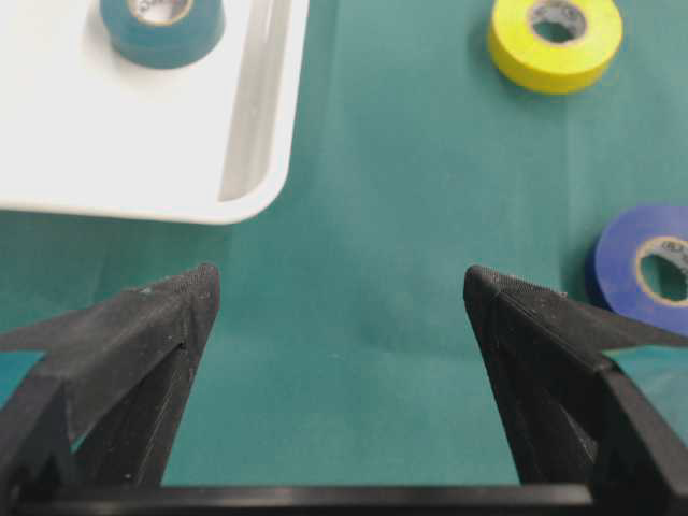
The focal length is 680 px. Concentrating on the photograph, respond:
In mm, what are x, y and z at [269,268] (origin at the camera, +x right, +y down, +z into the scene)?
(-33, 8, 355)

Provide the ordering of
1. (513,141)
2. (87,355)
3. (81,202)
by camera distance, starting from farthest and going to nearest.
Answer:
(513,141), (81,202), (87,355)

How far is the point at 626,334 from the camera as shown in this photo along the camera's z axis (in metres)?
0.110

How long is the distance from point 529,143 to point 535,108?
0.024 meters

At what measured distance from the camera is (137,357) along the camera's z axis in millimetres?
112

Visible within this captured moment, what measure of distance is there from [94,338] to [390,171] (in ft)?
0.935

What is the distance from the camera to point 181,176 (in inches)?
14.70

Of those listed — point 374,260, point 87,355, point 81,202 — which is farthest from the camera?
point 374,260

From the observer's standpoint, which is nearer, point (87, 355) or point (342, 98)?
point (87, 355)

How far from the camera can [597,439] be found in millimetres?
102

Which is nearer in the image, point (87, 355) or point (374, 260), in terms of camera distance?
point (87, 355)

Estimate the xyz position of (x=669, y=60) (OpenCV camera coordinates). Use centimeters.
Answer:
(20.0, -11.5, 40.4)

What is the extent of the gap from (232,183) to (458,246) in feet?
0.412

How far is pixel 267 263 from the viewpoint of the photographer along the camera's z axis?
356 mm

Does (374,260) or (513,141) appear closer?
(374,260)

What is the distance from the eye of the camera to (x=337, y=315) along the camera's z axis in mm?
346

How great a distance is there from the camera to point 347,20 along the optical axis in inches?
16.34

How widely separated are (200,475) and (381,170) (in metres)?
0.183

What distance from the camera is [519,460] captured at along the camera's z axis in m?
0.132

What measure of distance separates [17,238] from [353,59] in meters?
0.212

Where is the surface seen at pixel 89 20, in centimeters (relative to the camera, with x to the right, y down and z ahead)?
(-14.7, -14.0, 41.1)

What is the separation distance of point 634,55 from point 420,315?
0.690 ft

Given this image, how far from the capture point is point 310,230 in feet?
1.190
